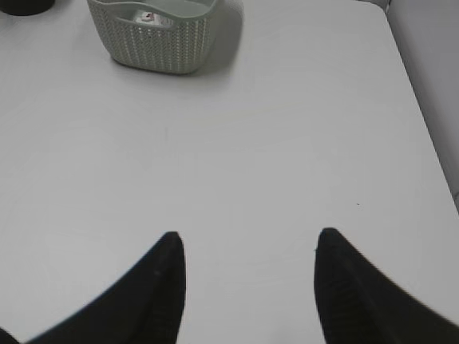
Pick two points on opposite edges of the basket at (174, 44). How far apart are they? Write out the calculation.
True size ≈ 13.4 cm
Opposite edges: (100, 37), (215, 37)
Size in pixels = 215 − 100 = 115 px
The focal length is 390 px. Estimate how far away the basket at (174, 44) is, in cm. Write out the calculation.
Distance = focal length × true size / size in pixels = 390 × 13.4 / 115 = 45.4 cm
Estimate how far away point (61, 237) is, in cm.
34.9
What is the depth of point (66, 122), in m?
0.430
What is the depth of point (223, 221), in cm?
37.9
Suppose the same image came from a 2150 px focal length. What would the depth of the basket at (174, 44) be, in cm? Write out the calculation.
Distance = focal length × true size / size in pixels = 2150 × 13.4 / 115 = 250.5 cm
